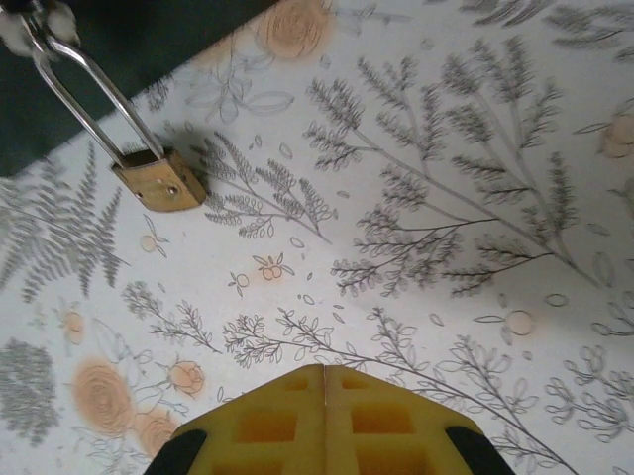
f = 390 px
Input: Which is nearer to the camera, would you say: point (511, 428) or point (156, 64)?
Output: point (511, 428)
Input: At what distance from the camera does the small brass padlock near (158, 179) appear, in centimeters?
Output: 15.1
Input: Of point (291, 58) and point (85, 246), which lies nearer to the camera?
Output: point (291, 58)
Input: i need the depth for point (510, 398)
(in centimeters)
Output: 13.7
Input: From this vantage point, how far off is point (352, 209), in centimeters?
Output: 14.9
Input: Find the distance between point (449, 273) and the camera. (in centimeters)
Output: 14.0
